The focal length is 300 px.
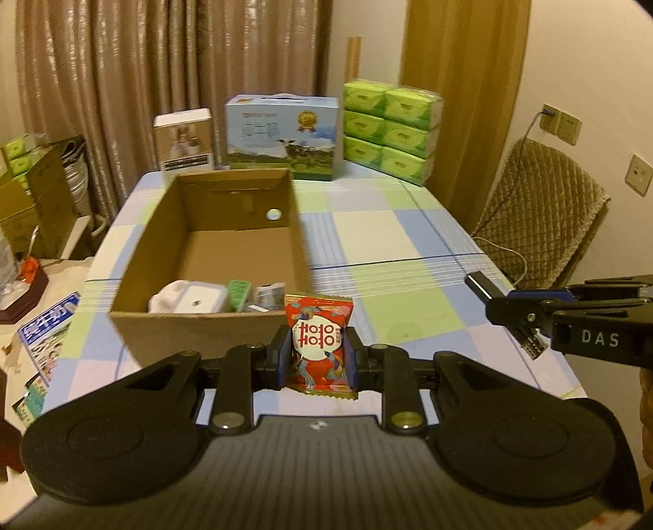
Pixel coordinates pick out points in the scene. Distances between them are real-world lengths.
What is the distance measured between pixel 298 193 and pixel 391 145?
0.979ft

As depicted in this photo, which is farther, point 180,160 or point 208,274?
point 180,160

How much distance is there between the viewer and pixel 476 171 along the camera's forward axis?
1.030m

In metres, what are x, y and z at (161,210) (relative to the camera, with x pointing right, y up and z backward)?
(-0.242, 0.076, -0.425)

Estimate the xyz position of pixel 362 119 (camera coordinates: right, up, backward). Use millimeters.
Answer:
(124, 394, -788)

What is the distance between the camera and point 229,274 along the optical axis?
494 mm

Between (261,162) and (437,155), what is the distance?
0.590m

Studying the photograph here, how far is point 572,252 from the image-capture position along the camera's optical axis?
2.183 ft

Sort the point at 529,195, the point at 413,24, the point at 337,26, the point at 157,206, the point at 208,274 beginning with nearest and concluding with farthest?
the point at 157,206 < the point at 208,274 < the point at 413,24 < the point at 529,195 < the point at 337,26

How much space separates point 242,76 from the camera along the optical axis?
4.304 feet

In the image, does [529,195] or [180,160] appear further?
[529,195]

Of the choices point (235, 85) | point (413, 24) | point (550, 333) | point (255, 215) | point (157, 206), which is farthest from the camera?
point (235, 85)

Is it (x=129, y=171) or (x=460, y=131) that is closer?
(x=460, y=131)

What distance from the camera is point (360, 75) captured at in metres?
1.009

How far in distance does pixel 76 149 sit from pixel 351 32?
1.416 meters

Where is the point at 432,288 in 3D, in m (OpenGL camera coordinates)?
(0.198, -0.051, -0.502)

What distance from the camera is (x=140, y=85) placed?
1185mm

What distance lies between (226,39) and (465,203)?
1.370m

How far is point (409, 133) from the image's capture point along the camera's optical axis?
0.731 meters

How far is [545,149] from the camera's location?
0.737 meters

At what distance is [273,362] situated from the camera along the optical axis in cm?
10.6

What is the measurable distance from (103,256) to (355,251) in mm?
501

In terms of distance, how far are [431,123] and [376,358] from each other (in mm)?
737
